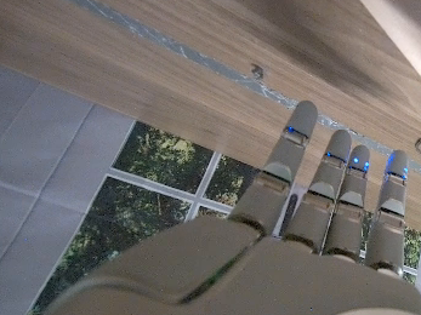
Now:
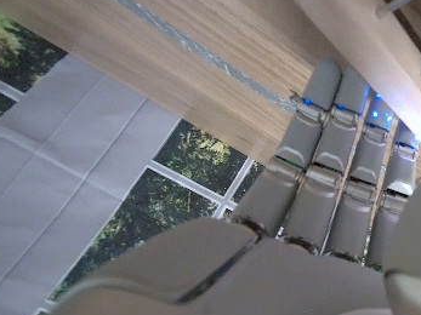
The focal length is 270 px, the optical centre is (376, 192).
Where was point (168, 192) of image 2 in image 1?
[134, 198]
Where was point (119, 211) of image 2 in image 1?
[84, 225]
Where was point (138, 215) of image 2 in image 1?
[106, 225]
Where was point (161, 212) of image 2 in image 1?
[131, 219]
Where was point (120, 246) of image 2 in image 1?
[92, 260]
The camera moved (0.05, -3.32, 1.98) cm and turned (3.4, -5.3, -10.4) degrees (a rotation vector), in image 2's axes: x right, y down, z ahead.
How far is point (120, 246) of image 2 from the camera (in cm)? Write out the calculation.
Same point in image 1: (92, 260)
Lens distortion: small, but non-square pixels can throw off triangulation
Estimated depth ~ 38.5 cm
